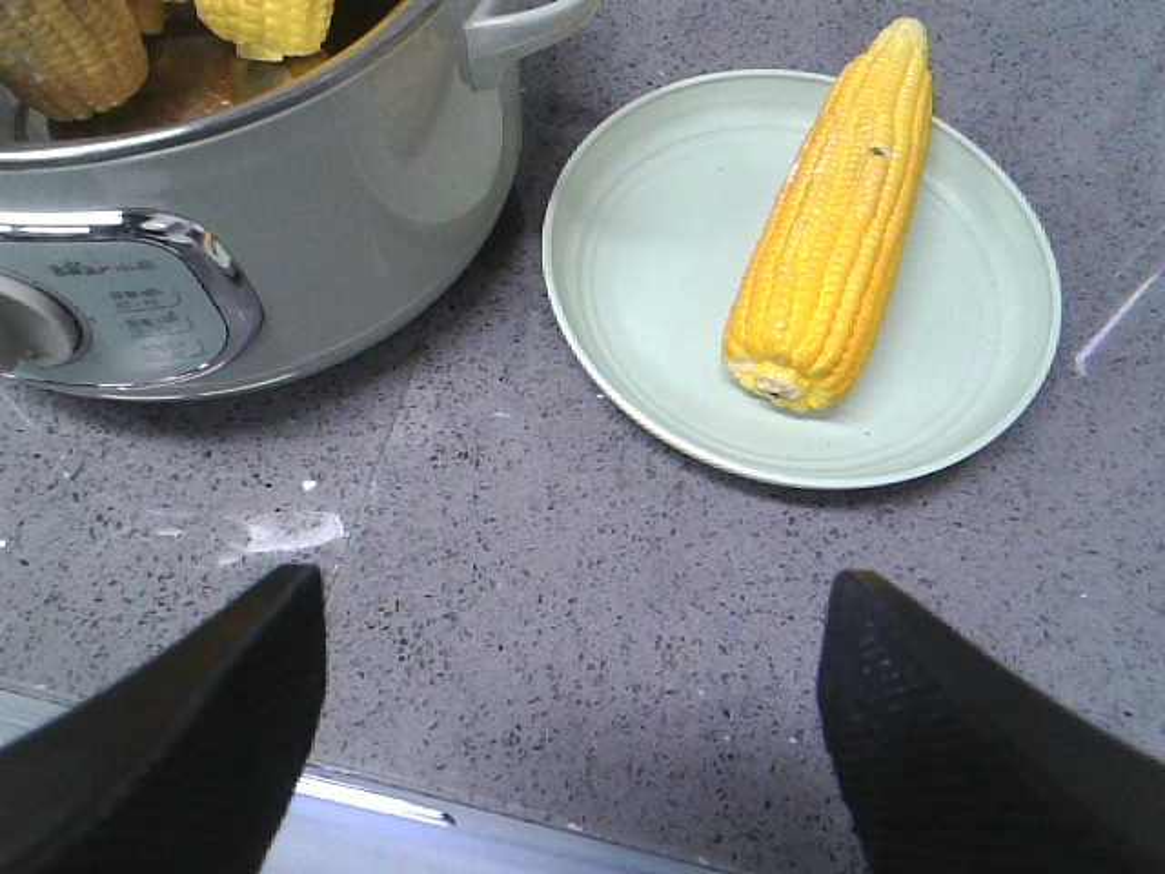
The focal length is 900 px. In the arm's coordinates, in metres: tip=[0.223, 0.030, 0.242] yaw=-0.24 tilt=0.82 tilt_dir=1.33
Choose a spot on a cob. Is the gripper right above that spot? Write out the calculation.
Cob: pixel (264, 28)
Where the gripper would land: (566, 759)
Gap right in the image ~ -0.111 m
Gap up in the image ~ 0.233 m
Image right, in the arm's axes = (cos(yaw), sin(yaw)) = (cos(-0.24), sin(-0.24)) = (0.971, -0.238)
Image up, in the arm's axes = (-sin(yaw), cos(yaw)) = (0.238, 0.971)
Move = gap right * image right + gap up * image up = -0.111 * (0.971, -0.238) + 0.233 * (0.238, 0.971) = (-0.052, 0.253) m
New position = tip + move = (0.223, 0.030) + (-0.052, 0.253) = (0.171, 0.283) m
Length of the move = sqrt((-0.052)**2 + 0.253**2) = 0.258 m
Lined up (within 0.02 m)? 0.258 >= 0.02, so no
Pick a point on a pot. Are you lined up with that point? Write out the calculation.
Pot: pixel (228, 250)
Where the gripper would land: (566, 759)
Gap right in the image ~ -0.097 m
Gap up in the image ~ 0.122 m
Image right, in the arm's axes = (cos(yaw), sin(yaw)) = (cos(-0.24), sin(-0.24)) = (0.971, -0.238)
Image up, in the arm's axes = (-sin(yaw), cos(yaw)) = (0.238, 0.971)
Move = gap right * image right + gap up * image up = -0.097 * (0.971, -0.238) + 0.122 * (0.238, 0.971) = (-0.065, 0.142) m
New position = tip + move = (0.223, 0.030) + (-0.065, 0.142) = (0.158, 0.172) m
Length of the move = sqrt((-0.065)**2 + 0.142**2) = 0.156 m
Lined up (within 0.02 m)? 0.156 >= 0.02, so no
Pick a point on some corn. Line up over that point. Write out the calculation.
Corn: pixel (803, 326)
Where the gripper would land: (566, 759)
Gap right in the image ~ 0.077 m
Gap up in the image ~ 0.133 m
Image right, in the arm's axes = (cos(yaw), sin(yaw)) = (cos(-0.24), sin(-0.24)) = (0.971, -0.238)
Image up, in the arm's axes = (-sin(yaw), cos(yaw)) = (0.238, 0.971)
Move = gap right * image right + gap up * image up = 0.077 * (0.971, -0.238) + 0.133 * (0.238, 0.971) = (0.106, 0.111) m
New position = tip + move = (0.223, 0.030) + (0.106, 0.111) = (0.329, 0.141) m
Length of the move = sqrt(0.106**2 + 0.111**2) = 0.153 m
Lined up already (within 0.02 m)? 0.153 >= 0.02, so no
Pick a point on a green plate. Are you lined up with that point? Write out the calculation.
Green plate: pixel (661, 201)
Where the gripper would land: (566, 759)
Gap right in the image ~ 0.036 m
Gap up in the image ~ 0.218 m
Image right, in the arm's axes = (cos(yaw), sin(yaw)) = (cos(-0.24), sin(-0.24)) = (0.971, -0.238)
Image up, in the arm's axes = (-sin(yaw), cos(yaw)) = (0.238, 0.971)
Move = gap right * image right + gap up * image up = 0.036 * (0.971, -0.238) + 0.218 * (0.238, 0.971) = (0.087, 0.203) m
New position = tip + move = (0.223, 0.030) + (0.087, 0.203) = (0.310, 0.233) m
Length of the move = sqrt(0.087**2 + 0.203**2) = 0.221 m
Lined up (within 0.02 m)? 0.221 >= 0.02, so no
